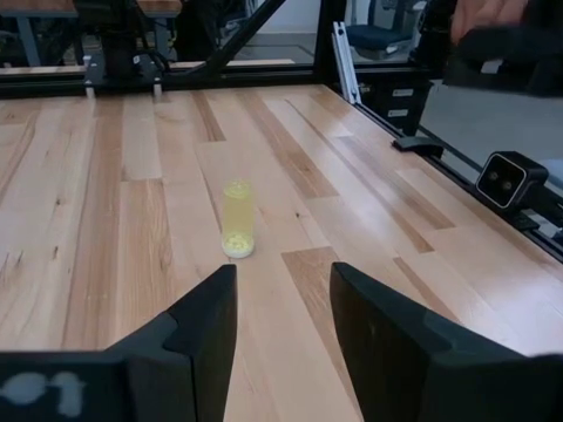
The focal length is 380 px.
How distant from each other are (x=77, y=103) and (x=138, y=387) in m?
0.63

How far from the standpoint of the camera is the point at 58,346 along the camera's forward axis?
0.743 feet

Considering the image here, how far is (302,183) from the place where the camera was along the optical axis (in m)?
0.42

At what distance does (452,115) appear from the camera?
303.8cm

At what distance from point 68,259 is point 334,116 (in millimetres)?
429

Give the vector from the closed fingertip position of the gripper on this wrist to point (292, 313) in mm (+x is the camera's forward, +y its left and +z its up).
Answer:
(158, -5, -52)

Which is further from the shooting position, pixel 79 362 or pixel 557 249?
pixel 557 249

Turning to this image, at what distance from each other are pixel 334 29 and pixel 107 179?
481mm

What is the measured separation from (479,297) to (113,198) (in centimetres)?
33.2

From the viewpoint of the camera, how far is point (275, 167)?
44.3cm

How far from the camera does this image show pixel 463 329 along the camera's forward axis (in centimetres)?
6.9

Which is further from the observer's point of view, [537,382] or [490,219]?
[490,219]

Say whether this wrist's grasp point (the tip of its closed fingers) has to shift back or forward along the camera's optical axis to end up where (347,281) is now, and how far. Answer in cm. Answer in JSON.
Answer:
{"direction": "back", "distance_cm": 1.8}

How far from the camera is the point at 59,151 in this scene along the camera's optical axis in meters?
0.44

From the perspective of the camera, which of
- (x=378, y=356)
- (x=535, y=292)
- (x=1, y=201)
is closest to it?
(x=378, y=356)

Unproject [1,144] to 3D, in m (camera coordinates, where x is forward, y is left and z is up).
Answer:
(0.440, 0.343, 0.081)

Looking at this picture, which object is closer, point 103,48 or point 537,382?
point 537,382

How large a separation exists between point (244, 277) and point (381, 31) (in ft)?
10.87

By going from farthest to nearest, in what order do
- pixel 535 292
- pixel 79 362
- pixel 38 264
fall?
pixel 535 292 > pixel 38 264 > pixel 79 362

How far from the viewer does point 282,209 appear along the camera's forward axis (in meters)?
0.37

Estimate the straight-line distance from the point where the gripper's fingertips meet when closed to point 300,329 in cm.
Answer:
15.9

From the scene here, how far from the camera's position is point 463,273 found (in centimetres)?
31.8

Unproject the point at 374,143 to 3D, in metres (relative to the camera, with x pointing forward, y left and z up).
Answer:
(0.519, -0.123, 0.090)

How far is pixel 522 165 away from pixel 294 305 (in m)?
0.26

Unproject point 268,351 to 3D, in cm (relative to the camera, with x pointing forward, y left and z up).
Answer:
(24.0, 0.9, -8.9)

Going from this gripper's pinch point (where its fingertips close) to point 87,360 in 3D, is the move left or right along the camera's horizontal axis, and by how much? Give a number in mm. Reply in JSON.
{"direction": "left", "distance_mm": 20}

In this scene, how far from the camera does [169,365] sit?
5.1 centimetres
